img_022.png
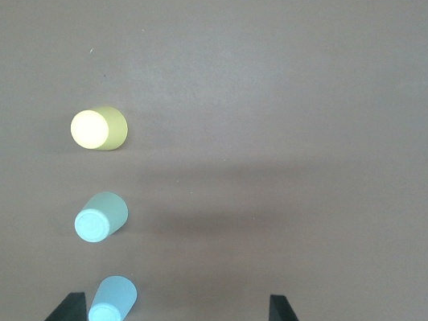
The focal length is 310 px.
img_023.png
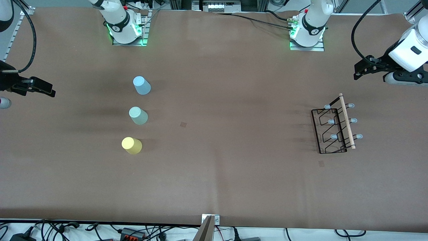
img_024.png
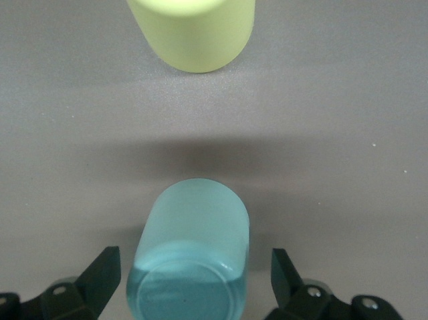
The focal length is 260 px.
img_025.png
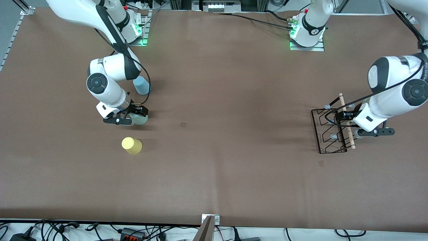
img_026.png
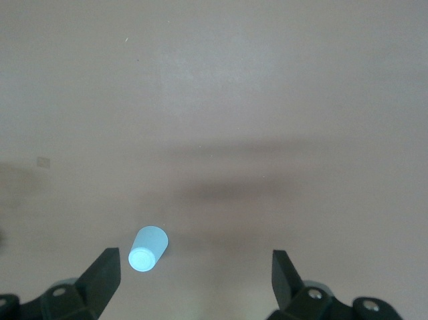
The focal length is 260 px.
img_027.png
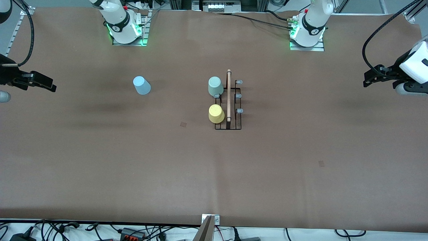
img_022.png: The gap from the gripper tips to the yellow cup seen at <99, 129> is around 0.355 m.
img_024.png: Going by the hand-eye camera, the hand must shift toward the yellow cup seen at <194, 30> up.
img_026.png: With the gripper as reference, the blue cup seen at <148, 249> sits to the left.
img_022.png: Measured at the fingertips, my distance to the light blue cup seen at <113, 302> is 0.413 m.
